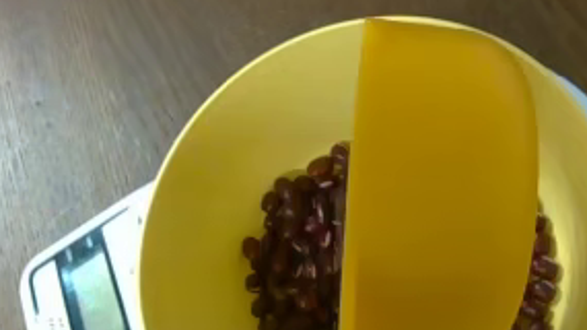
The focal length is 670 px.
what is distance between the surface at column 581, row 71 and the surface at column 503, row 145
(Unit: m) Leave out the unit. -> 0.165
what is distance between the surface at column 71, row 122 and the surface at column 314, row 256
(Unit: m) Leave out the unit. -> 0.168
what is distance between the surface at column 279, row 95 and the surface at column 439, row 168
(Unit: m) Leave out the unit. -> 0.100
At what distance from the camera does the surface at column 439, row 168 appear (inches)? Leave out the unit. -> 4.0
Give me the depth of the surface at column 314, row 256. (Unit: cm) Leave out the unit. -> 20.3
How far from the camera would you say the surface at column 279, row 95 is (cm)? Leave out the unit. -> 19.7
